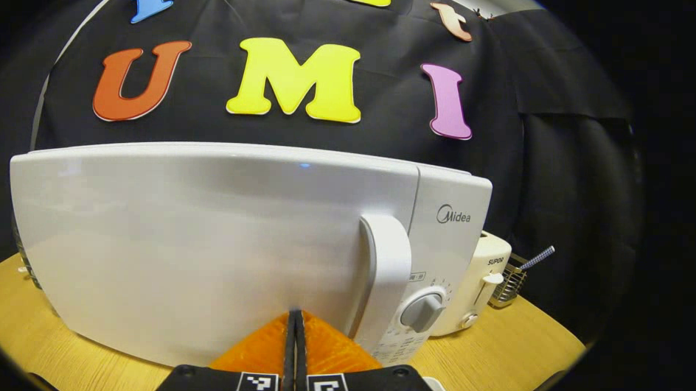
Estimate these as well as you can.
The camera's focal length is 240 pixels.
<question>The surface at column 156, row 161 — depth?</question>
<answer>About 8.3 cm.</answer>
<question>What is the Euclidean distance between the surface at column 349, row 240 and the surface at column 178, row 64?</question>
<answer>About 67.1 cm.</answer>
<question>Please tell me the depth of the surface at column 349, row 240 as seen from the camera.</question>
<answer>About 12.0 cm.</answer>
